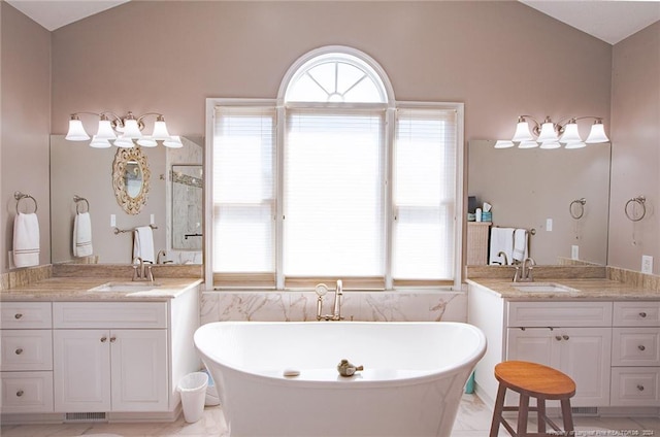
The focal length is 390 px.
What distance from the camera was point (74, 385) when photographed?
7.80 ft

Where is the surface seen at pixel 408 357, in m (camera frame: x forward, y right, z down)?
(2.61, 0.52, 0.92)

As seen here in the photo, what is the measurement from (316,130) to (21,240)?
208cm

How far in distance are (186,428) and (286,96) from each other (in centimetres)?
232

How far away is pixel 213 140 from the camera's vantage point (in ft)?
9.48

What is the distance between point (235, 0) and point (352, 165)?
1.46m

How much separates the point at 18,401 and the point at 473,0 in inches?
159

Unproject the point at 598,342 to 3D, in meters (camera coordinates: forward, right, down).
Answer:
(2.49, 1.70, 0.79)

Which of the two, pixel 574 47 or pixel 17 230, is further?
pixel 574 47

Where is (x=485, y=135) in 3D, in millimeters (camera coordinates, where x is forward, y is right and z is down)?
(2963, 1173, -627)

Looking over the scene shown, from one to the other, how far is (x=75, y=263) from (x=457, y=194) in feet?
9.49

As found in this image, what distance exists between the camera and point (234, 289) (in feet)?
9.62

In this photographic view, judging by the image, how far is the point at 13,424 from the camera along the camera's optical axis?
2430 millimetres

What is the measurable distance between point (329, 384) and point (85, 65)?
2.80m

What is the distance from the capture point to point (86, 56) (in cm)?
285

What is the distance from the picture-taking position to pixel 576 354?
2484 mm

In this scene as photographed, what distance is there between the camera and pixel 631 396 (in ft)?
8.21

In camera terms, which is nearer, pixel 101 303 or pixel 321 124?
pixel 101 303

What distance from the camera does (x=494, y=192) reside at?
2965 millimetres

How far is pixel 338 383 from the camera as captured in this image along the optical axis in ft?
5.96
